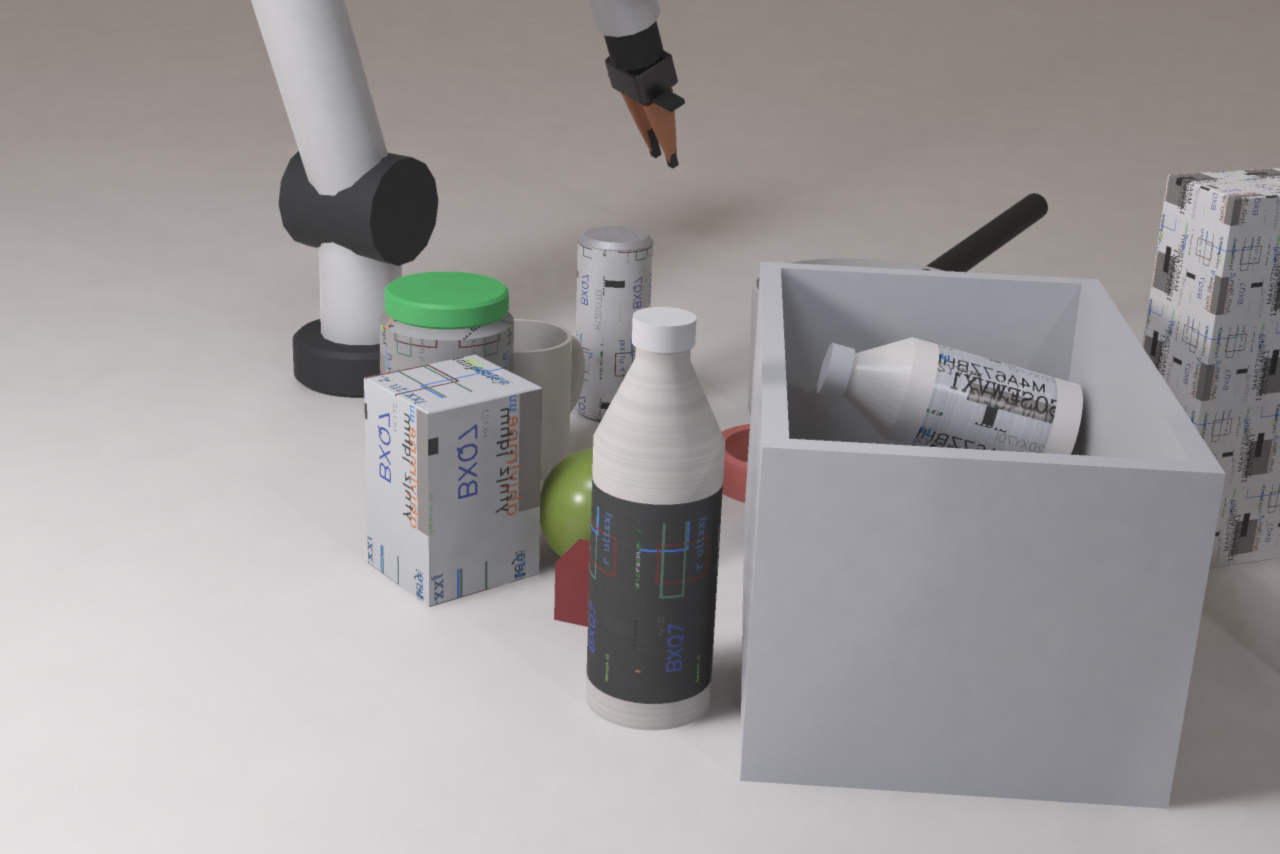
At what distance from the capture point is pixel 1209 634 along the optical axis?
98.1 cm

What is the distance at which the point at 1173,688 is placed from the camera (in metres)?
0.791

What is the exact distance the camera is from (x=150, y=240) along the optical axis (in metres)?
1.660

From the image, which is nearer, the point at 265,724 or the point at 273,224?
the point at 265,724

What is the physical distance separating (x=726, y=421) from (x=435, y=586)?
35.4 centimetres

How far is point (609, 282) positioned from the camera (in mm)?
1212

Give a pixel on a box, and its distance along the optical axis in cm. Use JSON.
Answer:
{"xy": [453, 477], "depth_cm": 95.8}

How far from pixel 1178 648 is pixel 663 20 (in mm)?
2513

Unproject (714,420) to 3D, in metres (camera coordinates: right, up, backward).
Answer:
(0.036, 0.003, -0.833)

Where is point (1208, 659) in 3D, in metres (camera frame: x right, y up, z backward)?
(0.311, -0.127, -0.953)

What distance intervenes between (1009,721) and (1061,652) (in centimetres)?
4.2

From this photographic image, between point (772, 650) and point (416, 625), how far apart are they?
0.796 ft

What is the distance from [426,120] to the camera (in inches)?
88.00

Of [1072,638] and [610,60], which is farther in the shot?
[610,60]

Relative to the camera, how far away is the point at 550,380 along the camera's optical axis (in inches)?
44.47

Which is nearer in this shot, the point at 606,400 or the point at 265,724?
the point at 265,724

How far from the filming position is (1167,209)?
102.1 centimetres

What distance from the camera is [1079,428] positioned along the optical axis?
1.004 metres
